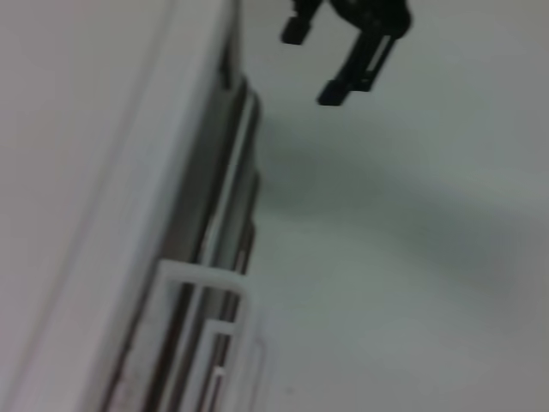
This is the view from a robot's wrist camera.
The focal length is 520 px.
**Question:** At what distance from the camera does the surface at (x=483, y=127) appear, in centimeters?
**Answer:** 44 centimeters or so.

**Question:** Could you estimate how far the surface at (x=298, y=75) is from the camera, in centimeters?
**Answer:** Around 44 centimeters.

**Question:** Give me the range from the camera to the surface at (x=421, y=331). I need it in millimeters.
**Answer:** I'd say 398 millimeters.

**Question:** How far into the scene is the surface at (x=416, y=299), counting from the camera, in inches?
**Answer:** The camera is 16 inches from the surface at (x=416, y=299).

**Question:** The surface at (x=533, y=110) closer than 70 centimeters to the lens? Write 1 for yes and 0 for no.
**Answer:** 1

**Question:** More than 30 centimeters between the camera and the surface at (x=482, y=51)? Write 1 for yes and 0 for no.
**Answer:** 1

